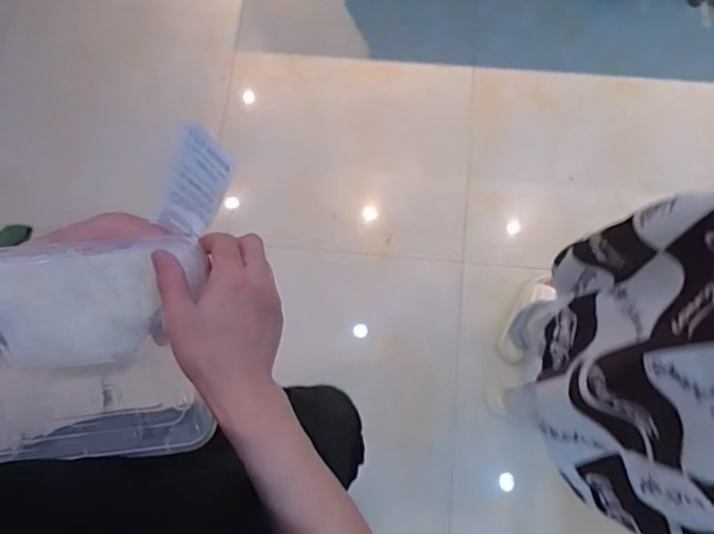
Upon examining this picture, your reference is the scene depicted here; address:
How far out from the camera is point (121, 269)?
0.44 m

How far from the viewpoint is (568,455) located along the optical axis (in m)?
0.69

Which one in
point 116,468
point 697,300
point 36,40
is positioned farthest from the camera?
point 36,40

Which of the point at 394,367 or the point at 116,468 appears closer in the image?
the point at 116,468

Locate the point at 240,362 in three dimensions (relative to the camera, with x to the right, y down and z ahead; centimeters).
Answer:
(-8.7, 7.1, 40.3)

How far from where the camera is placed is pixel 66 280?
42.9cm

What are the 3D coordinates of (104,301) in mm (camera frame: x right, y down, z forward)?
(-202, 28, 434)

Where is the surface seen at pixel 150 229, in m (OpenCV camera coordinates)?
(-0.175, -0.032, 0.460)

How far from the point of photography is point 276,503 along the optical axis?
38.0 cm

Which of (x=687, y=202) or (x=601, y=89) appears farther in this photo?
(x=601, y=89)

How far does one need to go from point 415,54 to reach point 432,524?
1469 millimetres

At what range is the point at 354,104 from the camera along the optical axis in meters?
1.71

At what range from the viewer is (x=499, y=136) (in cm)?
171.3

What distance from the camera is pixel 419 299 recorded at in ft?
5.01

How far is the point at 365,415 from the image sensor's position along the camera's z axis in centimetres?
150.5

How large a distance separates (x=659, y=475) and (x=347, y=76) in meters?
1.42

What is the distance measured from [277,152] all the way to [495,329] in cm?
88.2

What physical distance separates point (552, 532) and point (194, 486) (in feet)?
4.14

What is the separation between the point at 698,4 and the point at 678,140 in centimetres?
47.1

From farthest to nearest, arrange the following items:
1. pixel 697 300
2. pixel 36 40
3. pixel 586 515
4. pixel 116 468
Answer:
pixel 36 40, pixel 586 515, pixel 697 300, pixel 116 468

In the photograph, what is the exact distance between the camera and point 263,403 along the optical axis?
1.318 ft

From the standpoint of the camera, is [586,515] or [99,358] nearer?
[99,358]

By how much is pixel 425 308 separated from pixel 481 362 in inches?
8.37
